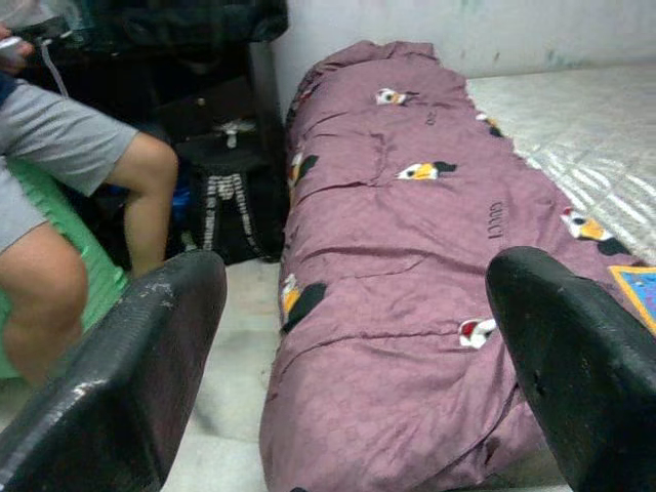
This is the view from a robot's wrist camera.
estimated depth of the surface at (500, 118)	43.3 inches.
camera range to the surface at (111, 261)	41.1 inches.
farther from lens, the surface at (126, 325) or the surface at (534, 393)	The surface at (534, 393).
more remote of the surface at (107, 290) and the surface at (500, 407)	The surface at (107, 290).
